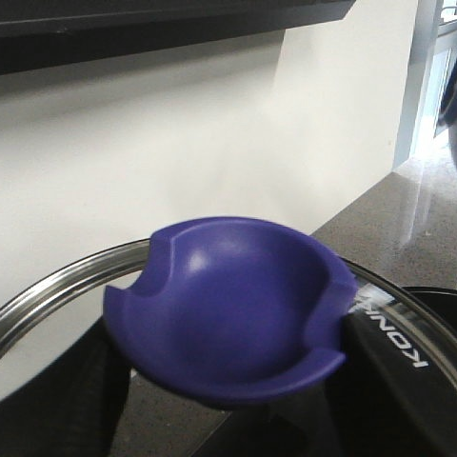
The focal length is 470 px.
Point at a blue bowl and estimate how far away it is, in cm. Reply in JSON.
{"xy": [235, 307], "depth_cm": 12.1}
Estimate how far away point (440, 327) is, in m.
0.172
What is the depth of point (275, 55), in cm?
48.7
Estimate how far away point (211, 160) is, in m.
0.453
